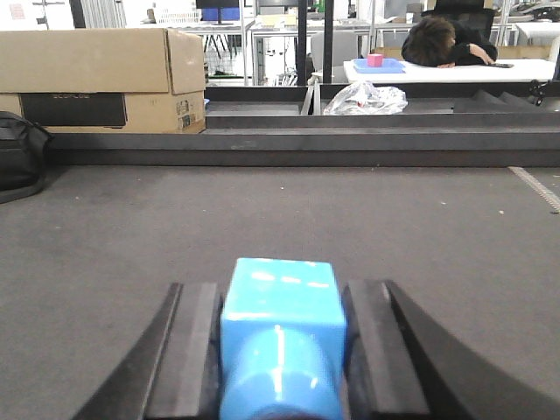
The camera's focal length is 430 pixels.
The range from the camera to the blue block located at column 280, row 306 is 0.098m.
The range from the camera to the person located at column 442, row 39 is 1.997m.
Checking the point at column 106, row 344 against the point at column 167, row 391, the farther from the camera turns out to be the point at column 106, row 344.
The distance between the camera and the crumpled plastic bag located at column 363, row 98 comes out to 1.546m.
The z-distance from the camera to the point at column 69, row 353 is 0.493m.
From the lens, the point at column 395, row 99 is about 1.519m away.
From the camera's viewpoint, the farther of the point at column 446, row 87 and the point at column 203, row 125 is the point at column 446, row 87.
